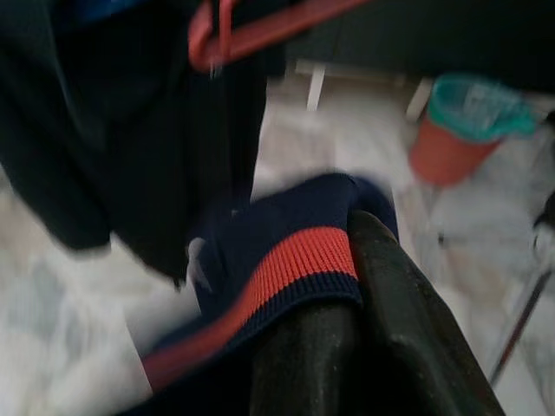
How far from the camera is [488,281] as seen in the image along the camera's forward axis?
94.0 centimetres

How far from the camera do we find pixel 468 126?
2.964 feet

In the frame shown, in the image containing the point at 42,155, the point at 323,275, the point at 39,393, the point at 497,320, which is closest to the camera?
the point at 323,275

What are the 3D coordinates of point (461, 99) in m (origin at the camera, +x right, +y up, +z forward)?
(0.557, 0.320, 1.059)

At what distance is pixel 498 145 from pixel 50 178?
105.6cm

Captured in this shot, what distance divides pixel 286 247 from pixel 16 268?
988mm

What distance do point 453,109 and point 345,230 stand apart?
3.549 ft

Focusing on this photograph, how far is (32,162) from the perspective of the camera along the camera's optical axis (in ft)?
1.028

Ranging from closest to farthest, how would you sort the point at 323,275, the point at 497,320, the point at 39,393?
the point at 323,275
the point at 39,393
the point at 497,320

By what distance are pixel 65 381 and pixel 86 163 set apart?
1.951 feet

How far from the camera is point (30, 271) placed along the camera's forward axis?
82.6 centimetres

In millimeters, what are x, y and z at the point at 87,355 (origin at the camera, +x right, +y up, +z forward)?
(-405, -321, 746)

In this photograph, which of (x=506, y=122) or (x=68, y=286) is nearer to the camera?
(x=68, y=286)

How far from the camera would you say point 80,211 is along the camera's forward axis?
385 mm

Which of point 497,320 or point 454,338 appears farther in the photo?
point 497,320

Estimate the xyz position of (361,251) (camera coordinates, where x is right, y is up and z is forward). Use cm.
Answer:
(1.6, -0.9, 6.8)

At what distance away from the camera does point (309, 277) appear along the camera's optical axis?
61 mm

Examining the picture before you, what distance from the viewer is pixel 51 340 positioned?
756mm

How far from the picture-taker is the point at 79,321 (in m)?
0.781

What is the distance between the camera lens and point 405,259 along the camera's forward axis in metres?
0.068

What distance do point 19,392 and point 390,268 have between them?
90.4 cm

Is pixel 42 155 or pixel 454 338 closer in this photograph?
pixel 454 338

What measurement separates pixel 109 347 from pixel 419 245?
0.812m
